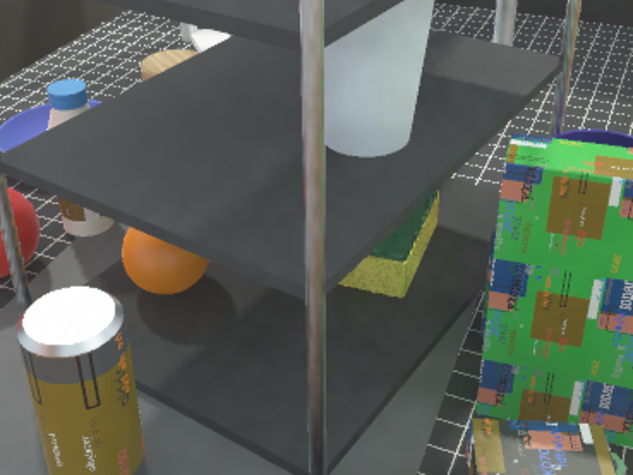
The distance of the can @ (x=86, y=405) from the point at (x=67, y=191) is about 142mm.
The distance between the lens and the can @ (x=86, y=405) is 443mm.
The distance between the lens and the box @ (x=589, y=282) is 492mm.
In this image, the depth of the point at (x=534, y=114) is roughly 915mm.
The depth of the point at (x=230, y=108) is 611mm.
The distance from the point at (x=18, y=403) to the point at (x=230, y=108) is 241mm.
